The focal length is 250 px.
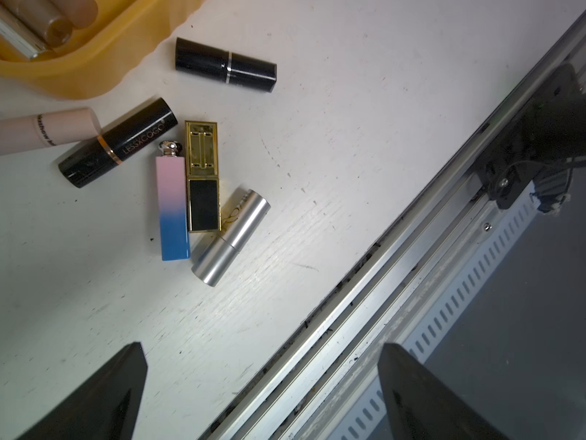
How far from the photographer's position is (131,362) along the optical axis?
0.270 feet

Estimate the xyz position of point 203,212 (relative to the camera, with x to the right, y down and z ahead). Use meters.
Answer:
(-0.065, -0.005, 0.173)

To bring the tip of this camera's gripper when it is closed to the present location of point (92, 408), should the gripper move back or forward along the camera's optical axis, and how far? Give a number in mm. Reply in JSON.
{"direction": "back", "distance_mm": 31}

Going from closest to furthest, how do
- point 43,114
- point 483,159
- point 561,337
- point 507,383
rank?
point 43,114 → point 483,159 → point 507,383 → point 561,337

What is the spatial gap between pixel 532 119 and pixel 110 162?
17.43 inches

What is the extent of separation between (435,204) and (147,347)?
31.0 cm

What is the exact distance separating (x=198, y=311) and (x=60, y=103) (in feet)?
0.561

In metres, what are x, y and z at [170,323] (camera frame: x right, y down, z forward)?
(-0.098, 0.077, 0.189)

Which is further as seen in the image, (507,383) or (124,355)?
(507,383)

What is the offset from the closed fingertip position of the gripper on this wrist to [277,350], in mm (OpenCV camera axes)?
(-6, 63, 131)

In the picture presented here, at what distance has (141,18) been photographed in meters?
0.118

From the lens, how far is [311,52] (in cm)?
22.1

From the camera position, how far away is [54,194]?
15.4 centimetres

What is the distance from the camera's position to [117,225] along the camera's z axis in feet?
0.558

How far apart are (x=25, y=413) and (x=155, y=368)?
0.085m

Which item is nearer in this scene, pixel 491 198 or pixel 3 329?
pixel 3 329

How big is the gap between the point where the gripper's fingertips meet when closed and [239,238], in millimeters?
102

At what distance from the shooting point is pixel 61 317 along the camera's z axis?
0.160 meters

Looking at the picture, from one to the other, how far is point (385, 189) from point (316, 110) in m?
0.103

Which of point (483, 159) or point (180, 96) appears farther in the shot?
point (483, 159)

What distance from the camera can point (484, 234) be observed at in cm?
31.7

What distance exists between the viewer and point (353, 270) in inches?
9.96

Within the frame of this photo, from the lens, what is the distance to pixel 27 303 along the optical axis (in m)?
0.152

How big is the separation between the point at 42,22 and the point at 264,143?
15.4 centimetres

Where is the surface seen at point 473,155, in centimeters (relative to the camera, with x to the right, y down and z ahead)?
(20.5, -6.9, 30.4)

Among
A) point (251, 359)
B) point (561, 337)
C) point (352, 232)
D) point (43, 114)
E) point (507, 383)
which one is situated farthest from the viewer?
point (561, 337)

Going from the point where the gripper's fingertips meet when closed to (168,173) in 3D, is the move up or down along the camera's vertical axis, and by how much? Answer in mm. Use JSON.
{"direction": "up", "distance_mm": 80}
